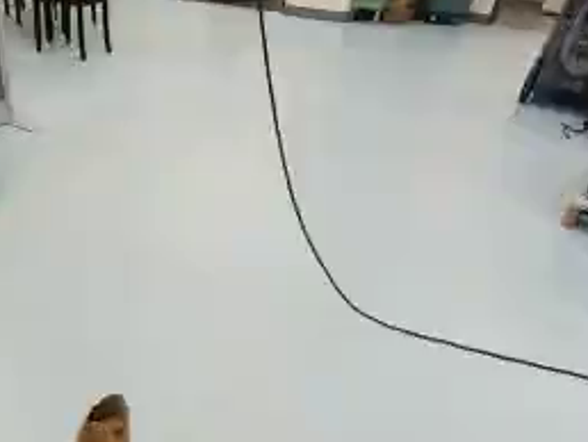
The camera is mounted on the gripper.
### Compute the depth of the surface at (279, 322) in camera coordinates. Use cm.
~185 centimetres

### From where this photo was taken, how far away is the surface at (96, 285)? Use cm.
~185 centimetres

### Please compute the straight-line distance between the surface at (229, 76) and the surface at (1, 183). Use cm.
~262 centimetres

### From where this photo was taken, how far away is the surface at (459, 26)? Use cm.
~766 centimetres

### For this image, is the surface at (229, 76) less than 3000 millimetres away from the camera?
no

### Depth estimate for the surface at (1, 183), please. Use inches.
~98 inches

